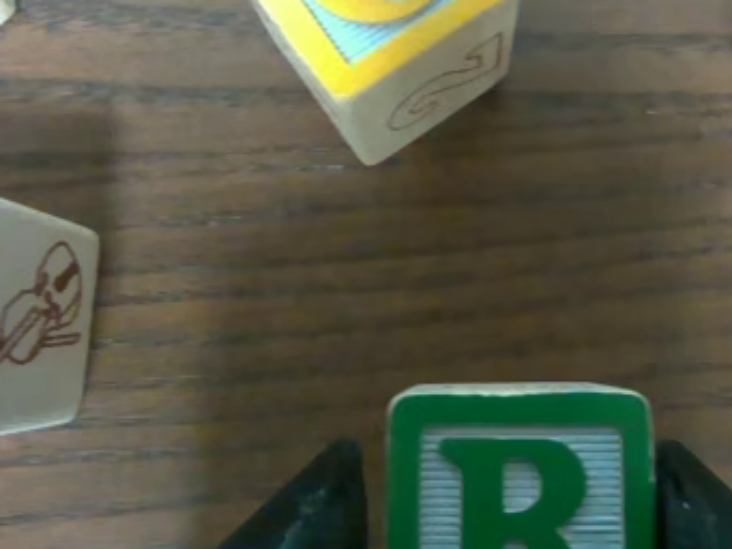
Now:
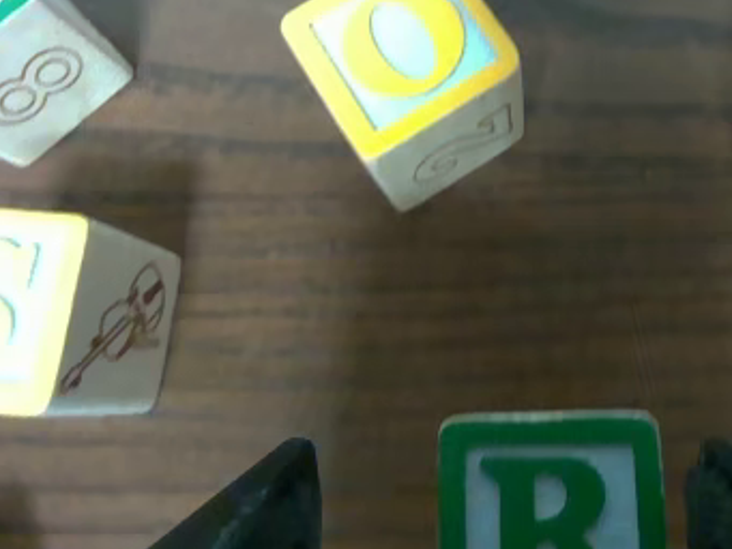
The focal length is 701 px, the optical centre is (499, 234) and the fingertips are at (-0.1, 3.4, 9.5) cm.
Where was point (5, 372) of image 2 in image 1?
out of view
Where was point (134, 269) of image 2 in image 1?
[39, 250]
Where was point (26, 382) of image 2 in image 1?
out of view
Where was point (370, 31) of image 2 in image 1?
out of view
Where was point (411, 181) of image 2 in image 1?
[385, 127]
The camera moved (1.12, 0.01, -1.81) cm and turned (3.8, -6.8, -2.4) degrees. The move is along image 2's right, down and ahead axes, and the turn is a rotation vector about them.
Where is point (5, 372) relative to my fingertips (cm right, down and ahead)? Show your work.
In image 1: out of view, so can't triangulate
Estimated depth ≈ 10.0 cm
Right of the camera = (x − centre x) × depth / focal length = (5 − 499) × 10.0 / 701 = -7.0 cm
Down from the camera = (y − centre y) × depth / focal length = (372 − 234) × 10.0 / 701 = 2.0 cm
Offset = (right, down, depth) − fingertips = (-7.0, 2.0, 10.0) − (-0.1, 3.4, 9.5) = (-6.9, -1.4, 0.5) cm
Between the fingers? no
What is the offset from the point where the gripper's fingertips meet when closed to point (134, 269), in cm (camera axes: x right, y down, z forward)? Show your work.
In image 1: (39, 250)
Lens distortion: small, but the parallax is too slight for a reliable depth
Estimated depth ≈ 11.7 cm
Right of the camera = (x − centre x) × depth / focal length = (134 − 499) × 11.7 / 701 = -6.1 cm
Down from the camera = (y − centre y) × depth / focal length = (269 − 234) × 11.7 / 701 = 0.6 cm
Offset = (right, down, depth) − fingertips = (-6.1, 0.6, 11.7) − (-0.1, 3.4, 9.5) = (-6.0, -2.8, 2.2) cm
Between the fingers? no
